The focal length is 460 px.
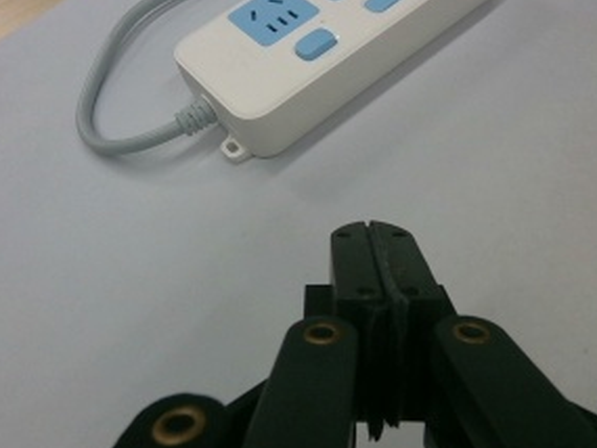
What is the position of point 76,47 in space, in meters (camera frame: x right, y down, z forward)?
(-0.134, -0.108, 0.286)

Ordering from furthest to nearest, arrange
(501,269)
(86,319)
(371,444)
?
(86,319), (501,269), (371,444)

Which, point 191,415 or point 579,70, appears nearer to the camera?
point 191,415

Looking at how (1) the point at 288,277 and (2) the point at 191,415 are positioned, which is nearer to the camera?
(2) the point at 191,415

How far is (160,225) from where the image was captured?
0.692 ft

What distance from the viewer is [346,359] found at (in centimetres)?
6.7

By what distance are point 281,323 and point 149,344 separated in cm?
5.3

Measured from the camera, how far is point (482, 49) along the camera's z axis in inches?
8.97

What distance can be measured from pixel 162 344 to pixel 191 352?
0.52 inches

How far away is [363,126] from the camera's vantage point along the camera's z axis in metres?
0.218

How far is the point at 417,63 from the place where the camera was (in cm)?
23.0

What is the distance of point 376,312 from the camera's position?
8.0 centimetres

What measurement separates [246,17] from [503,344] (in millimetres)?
203

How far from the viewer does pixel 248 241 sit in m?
0.198

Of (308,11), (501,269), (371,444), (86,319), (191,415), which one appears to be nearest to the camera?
(191,415)

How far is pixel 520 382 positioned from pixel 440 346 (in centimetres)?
1.3

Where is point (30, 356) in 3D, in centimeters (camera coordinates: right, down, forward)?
(-10.8, 5.4, 19.0)

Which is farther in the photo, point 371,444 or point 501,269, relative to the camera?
point 501,269

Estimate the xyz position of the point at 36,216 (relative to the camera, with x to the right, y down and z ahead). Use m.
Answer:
(-0.125, -0.003, 0.226)

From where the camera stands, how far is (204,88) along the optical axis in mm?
208

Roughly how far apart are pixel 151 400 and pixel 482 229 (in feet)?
0.475

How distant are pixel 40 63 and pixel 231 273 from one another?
19.6 cm

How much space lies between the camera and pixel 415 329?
79 millimetres
